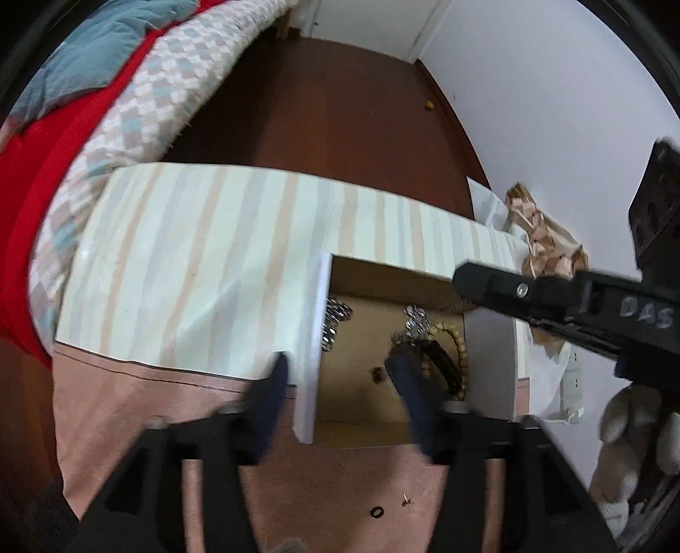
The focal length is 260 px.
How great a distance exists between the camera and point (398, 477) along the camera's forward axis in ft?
0.652

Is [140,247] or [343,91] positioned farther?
[343,91]

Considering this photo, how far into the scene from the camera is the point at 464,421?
0.070m

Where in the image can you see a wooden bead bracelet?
[459,343]

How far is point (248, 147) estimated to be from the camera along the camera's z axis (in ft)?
2.615

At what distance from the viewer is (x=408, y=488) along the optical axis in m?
0.197

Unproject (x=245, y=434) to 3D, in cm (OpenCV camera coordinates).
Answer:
(-3.1, 4.6, 7.0)

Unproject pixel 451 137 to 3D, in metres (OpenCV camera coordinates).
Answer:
(0.619, -0.855, 1.199)

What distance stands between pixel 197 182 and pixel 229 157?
0.677 metres

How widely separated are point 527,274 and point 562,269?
0.135 meters

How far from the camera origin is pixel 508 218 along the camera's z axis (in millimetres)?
727

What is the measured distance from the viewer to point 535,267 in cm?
68.1

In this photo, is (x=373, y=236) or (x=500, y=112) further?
(x=500, y=112)

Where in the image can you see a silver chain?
[336, 319]

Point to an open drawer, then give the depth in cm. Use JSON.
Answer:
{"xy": [366, 383], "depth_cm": 22.0}

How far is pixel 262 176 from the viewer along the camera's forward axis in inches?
10.01

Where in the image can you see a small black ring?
[376,511]

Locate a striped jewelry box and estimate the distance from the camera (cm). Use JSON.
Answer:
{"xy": [212, 264], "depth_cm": 21.1}

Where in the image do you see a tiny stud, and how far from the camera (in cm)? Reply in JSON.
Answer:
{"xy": [407, 501], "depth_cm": 19.2}

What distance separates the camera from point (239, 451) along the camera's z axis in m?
0.063

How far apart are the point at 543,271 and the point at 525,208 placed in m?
0.219

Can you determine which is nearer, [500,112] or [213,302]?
[213,302]

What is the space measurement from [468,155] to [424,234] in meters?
1.185
